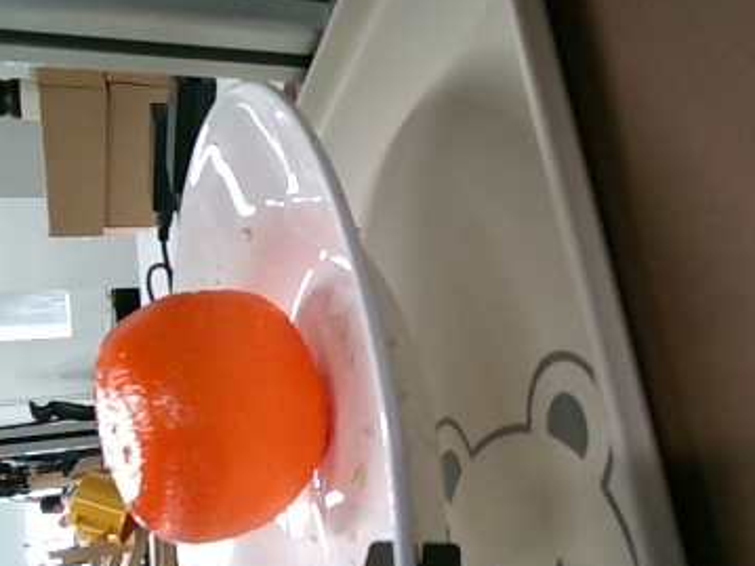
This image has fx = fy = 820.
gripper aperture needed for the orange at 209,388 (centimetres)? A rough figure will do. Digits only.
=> 6
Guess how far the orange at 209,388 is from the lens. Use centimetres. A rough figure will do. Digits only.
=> 22
